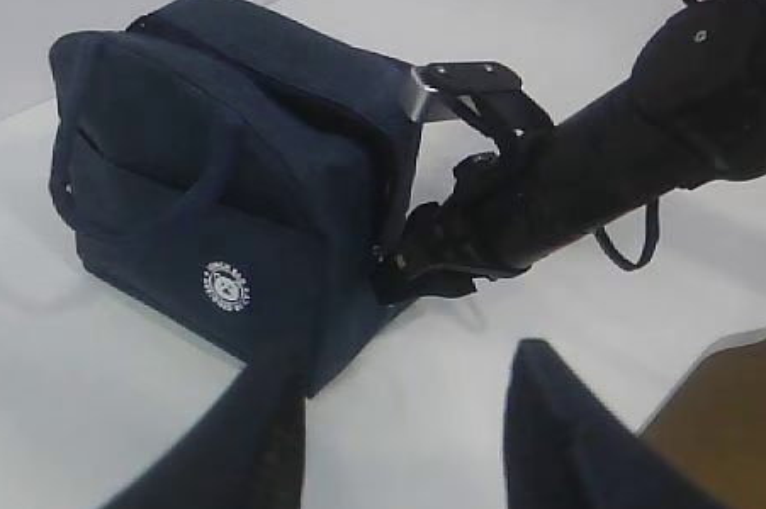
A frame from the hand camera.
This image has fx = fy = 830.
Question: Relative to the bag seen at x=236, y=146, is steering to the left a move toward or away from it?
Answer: toward

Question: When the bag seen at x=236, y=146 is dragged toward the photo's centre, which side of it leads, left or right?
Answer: right

